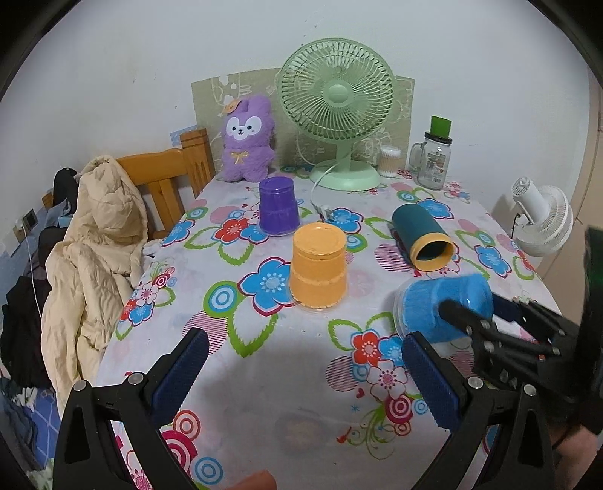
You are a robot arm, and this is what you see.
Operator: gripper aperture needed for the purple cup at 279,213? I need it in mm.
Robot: 58 millimetres
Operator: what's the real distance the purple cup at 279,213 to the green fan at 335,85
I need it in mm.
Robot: 245 millimetres
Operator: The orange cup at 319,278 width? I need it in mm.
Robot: 57 millimetres
